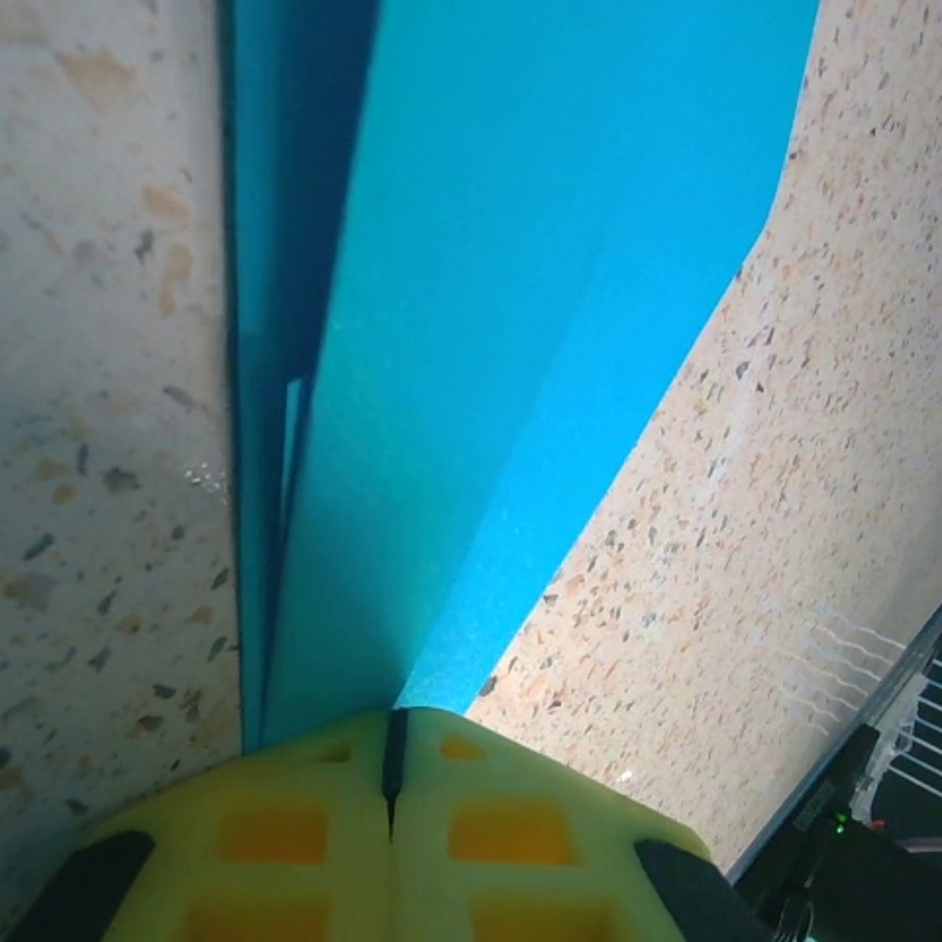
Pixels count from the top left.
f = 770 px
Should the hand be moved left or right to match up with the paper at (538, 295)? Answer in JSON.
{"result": "right"}
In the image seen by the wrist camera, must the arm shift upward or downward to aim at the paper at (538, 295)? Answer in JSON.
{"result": "up"}
